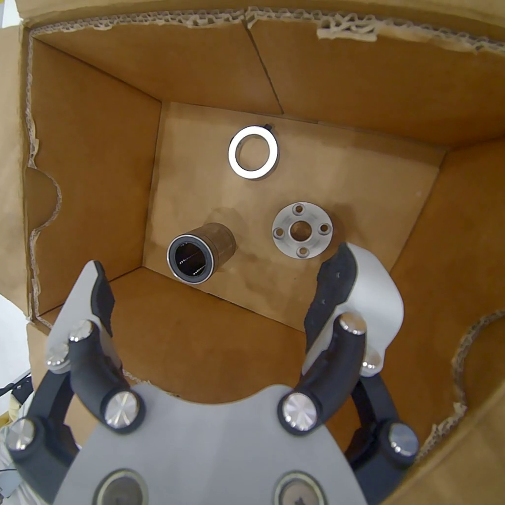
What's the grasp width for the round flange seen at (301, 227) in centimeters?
5.7 centimeters
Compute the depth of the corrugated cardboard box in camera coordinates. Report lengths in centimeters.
20.5 centimeters
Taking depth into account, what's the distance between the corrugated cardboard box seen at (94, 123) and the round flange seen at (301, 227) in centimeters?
21.5 centimeters
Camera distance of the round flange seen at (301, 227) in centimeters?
23.3 centimeters
